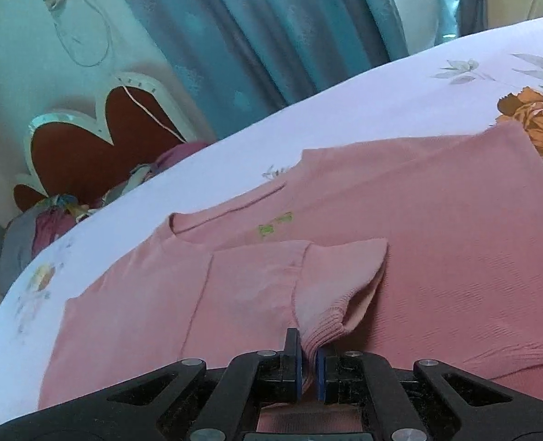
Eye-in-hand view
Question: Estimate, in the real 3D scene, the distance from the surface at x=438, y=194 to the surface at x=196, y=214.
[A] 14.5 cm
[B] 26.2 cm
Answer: [B]

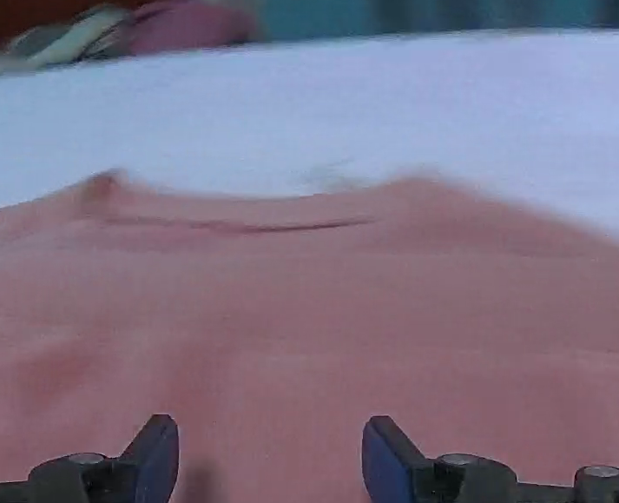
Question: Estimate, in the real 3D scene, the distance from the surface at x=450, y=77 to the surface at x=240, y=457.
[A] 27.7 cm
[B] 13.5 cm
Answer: [A]

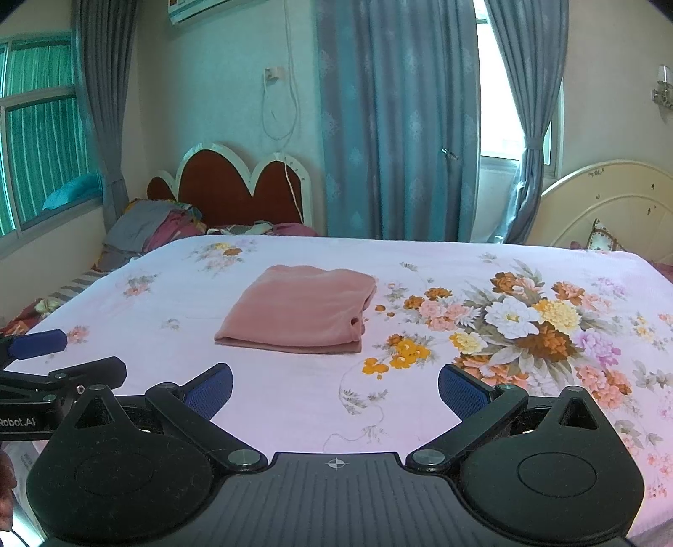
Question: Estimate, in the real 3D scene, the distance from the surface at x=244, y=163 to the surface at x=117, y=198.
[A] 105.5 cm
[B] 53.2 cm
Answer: [A]

